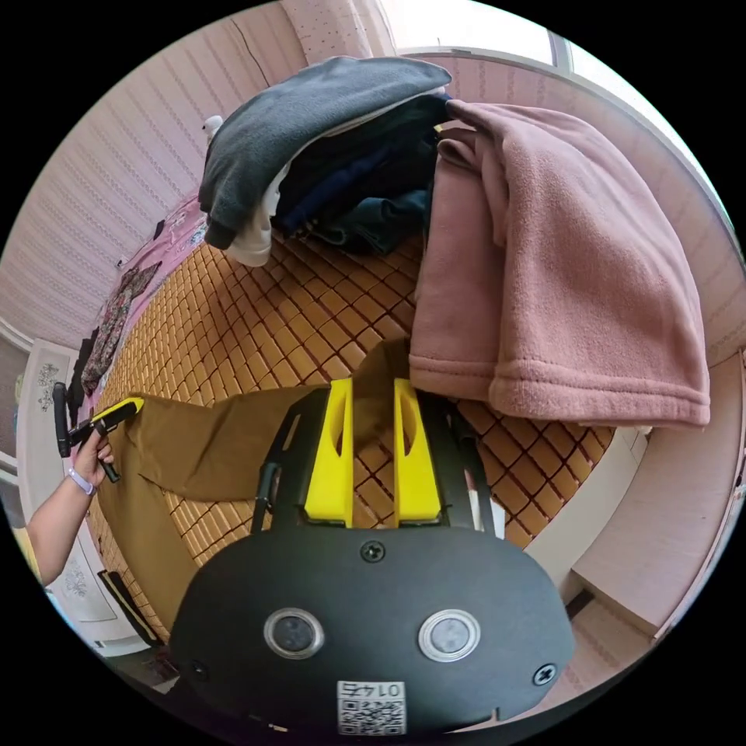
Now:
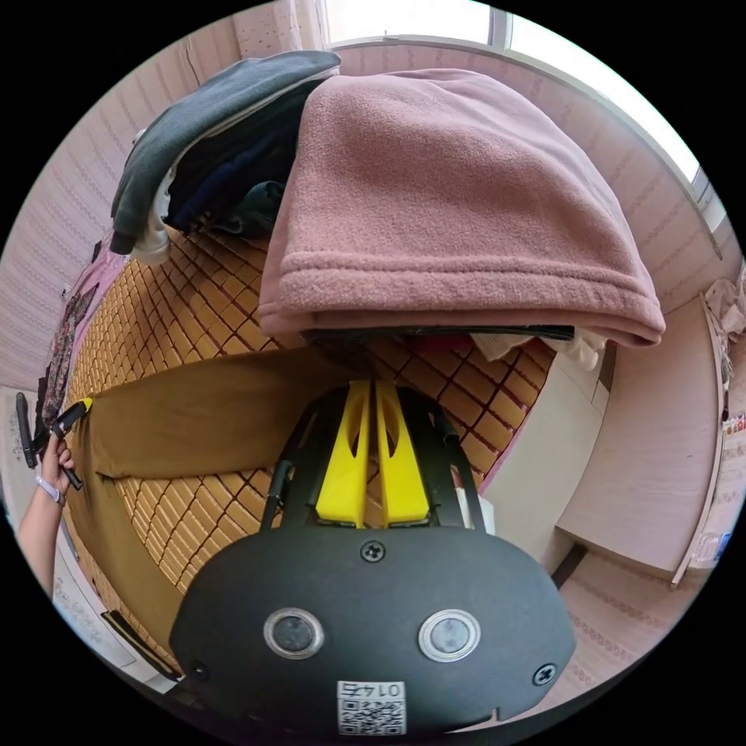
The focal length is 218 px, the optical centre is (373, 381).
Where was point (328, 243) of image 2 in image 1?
[553, 354]
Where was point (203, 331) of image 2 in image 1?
[297, 342]
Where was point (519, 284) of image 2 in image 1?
[643, 403]
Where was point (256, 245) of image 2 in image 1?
[359, 261]
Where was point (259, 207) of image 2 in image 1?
[366, 222]
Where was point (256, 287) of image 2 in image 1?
[362, 309]
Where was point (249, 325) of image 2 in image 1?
[352, 347]
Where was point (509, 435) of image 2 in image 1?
[577, 487]
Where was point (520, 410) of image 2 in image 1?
[589, 466]
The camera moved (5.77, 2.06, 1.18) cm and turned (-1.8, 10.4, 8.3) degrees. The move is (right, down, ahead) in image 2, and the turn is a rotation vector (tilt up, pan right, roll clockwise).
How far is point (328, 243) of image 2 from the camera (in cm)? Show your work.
Same point in image 1: (553, 354)
Lens distortion: too large to triangulate
Depth by eye: about 5.3 cm
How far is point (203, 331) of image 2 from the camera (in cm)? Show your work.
Same point in image 1: (297, 342)
Lens distortion: too large to triangulate
Depth by eye: about 18.6 cm
